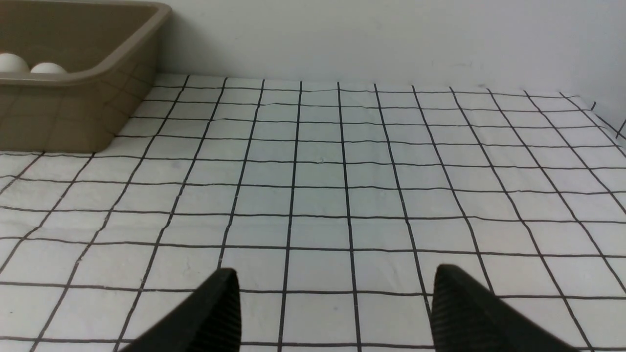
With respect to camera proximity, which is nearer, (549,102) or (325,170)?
(325,170)

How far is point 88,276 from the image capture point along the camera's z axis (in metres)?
0.303

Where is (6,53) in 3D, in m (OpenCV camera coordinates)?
(-0.393, -0.163, 0.550)

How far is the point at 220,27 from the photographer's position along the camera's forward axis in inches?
21.28

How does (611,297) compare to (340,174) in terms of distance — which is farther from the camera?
(340,174)

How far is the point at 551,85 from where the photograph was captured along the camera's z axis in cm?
57.2

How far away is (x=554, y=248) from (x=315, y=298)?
0.191 m

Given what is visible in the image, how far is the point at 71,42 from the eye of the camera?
0.541 metres

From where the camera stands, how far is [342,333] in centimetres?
27.5

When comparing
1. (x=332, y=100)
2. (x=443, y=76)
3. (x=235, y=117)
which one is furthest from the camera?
(x=443, y=76)

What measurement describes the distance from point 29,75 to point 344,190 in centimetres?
27.1

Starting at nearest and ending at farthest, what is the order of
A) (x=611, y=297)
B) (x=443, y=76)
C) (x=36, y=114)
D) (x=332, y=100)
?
1. (x=611, y=297)
2. (x=36, y=114)
3. (x=332, y=100)
4. (x=443, y=76)

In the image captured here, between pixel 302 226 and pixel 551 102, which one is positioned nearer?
pixel 302 226

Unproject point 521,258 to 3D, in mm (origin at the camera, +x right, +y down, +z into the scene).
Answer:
(149, 56, 333)

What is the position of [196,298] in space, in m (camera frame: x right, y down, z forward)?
(-0.027, 0.025, 0.096)

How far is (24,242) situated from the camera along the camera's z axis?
0.325 metres

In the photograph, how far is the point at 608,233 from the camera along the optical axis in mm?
358

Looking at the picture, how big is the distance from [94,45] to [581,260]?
1.842 feet

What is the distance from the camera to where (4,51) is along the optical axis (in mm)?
549

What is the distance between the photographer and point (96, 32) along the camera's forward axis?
53.2 cm

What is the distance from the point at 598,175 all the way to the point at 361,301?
0.928 feet

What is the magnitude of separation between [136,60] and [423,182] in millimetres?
312

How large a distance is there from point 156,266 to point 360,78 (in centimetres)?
36.4
